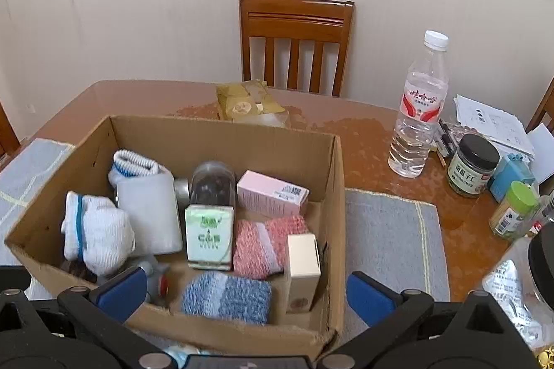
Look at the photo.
**Question:** In this photo, which way must the gold packet travel vertically to reach the dark-lidded jar located at 473,164: up or down?
**Answer:** down

**Question:** To get the blue knitted roll located at 227,297 to the dark-lidded jar located at 473,164, which way does it have to go in the frame: down or up?
**Answer:** up

**Question:** If the robot picked up the pink knitted roll located at 265,243, which horizontal direction would it need to carry it to reach the frosted container located at 150,214?
**Answer:** left

**Question:** Right or left: which way would the dark-lidded jar located at 473,164 need to move to be horizontally centred in the frame?
**Answer:** left

**Question:** Is the pink carton located at 273,193 slimmer than 7 cm? Write 1 for yes and 0 for no.
**Answer:** 1

**Question:** In camera depth, does carrying the green tissue pack to the gold packet take it farther from the lens or closer to the lens?
**Answer:** farther

**Question:** In this photo, which way must the green tissue pack travel vertically to reach the gold packet: up or down?
**Answer:** up

